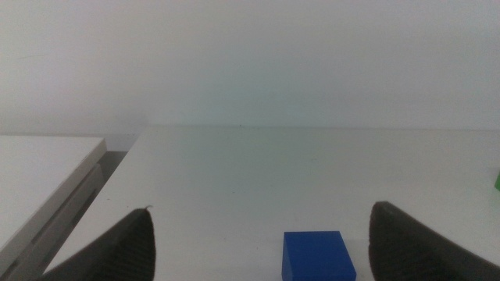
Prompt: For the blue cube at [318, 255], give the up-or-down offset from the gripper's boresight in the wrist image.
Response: down by 120mm

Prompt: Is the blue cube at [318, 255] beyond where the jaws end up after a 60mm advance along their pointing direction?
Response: yes

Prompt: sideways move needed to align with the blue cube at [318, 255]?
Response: right by 52mm

